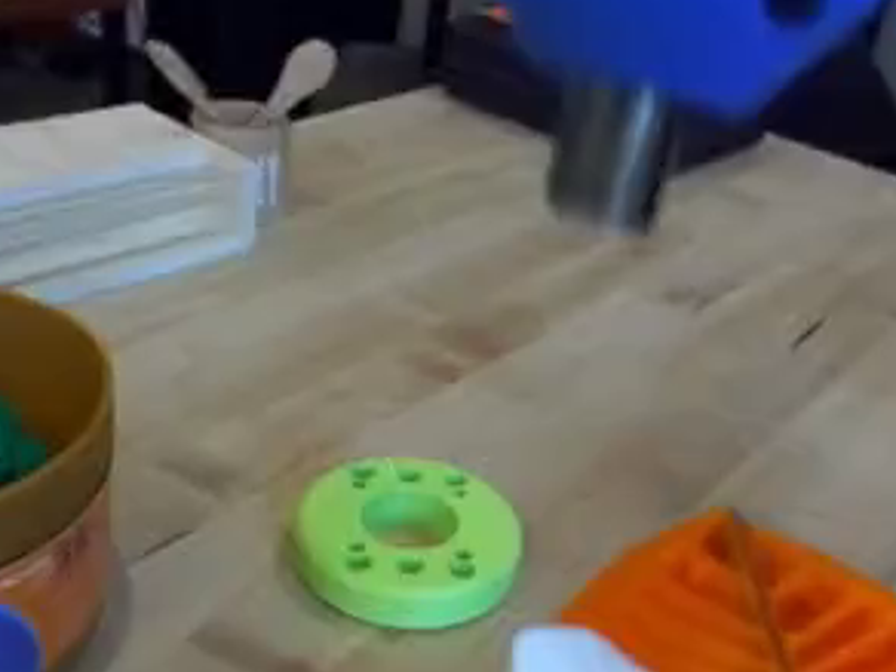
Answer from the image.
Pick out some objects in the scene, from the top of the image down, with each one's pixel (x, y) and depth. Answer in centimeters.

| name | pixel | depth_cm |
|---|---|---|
| wooden spoon | [167, 59] | 63.7 |
| wooden spoon | [308, 69] | 67.6 |
| cup | [240, 127] | 68.0 |
| green plastic ring | [394, 541] | 44.2 |

